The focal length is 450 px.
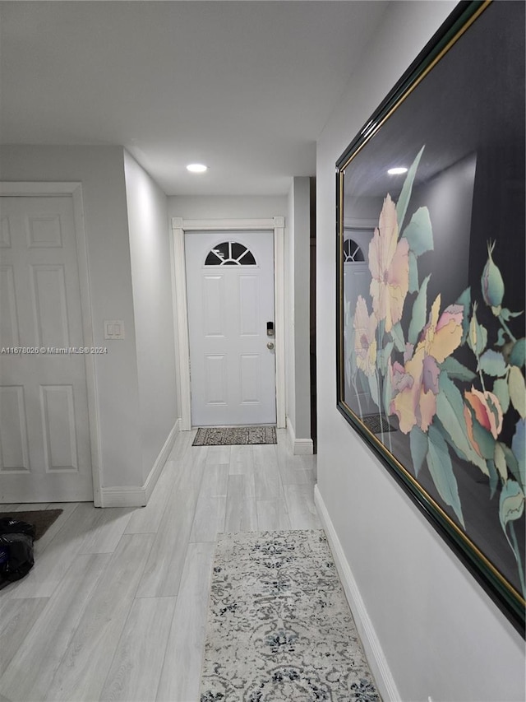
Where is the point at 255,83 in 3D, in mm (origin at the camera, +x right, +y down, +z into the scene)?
(-33, -1141, 1925)

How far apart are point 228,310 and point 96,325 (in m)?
1.75

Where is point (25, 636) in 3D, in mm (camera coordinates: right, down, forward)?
(-990, 1187, 1875)

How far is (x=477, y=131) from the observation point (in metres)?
0.86

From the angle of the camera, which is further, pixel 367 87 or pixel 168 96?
pixel 168 96

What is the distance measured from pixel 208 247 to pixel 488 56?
146 inches

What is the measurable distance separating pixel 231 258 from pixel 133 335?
180cm

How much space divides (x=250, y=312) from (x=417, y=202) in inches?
133

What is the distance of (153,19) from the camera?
1456 millimetres

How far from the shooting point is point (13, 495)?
307 cm

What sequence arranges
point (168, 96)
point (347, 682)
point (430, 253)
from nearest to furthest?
point (430, 253)
point (347, 682)
point (168, 96)

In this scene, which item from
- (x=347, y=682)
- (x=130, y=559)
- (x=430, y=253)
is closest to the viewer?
(x=430, y=253)

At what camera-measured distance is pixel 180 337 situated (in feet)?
14.4

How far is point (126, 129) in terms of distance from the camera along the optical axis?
244cm

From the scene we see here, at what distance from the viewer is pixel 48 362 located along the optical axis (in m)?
2.95

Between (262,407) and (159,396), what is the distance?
4.32 feet

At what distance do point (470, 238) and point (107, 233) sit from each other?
7.99 feet

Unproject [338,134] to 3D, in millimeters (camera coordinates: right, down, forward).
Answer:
(354, -1018, 2121)

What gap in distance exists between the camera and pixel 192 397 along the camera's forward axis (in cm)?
459

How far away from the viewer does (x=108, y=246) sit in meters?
2.83

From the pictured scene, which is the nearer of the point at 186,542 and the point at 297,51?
the point at 297,51

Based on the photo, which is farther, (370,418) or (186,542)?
(186,542)

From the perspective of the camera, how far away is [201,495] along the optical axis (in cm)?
316
